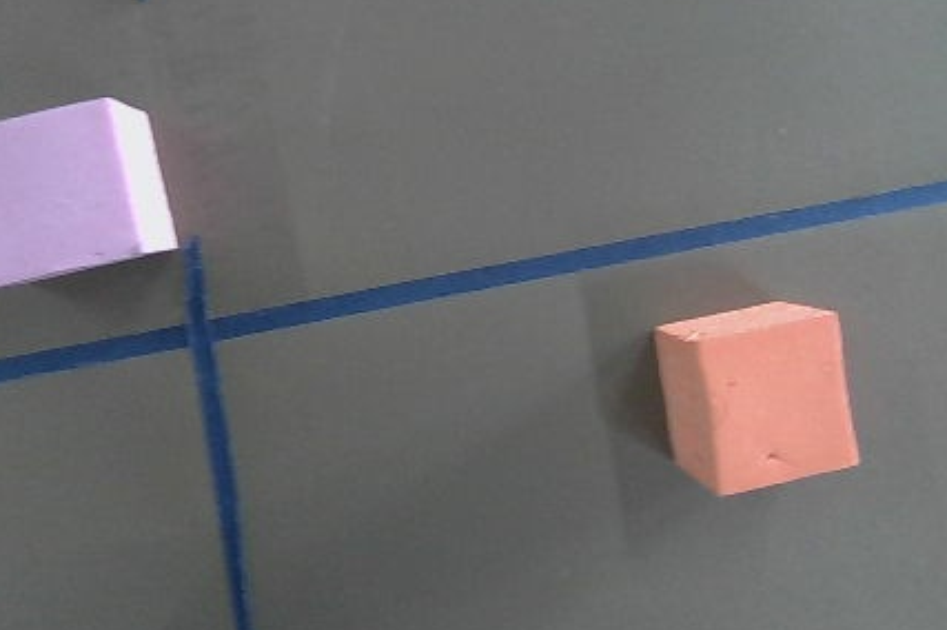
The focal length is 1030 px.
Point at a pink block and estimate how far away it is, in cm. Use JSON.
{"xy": [58, 189], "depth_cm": 37.7}
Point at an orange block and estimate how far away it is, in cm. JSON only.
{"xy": [755, 378], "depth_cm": 40.1}
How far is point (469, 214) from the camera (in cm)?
45.3
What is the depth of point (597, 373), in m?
0.457
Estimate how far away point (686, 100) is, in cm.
46.4
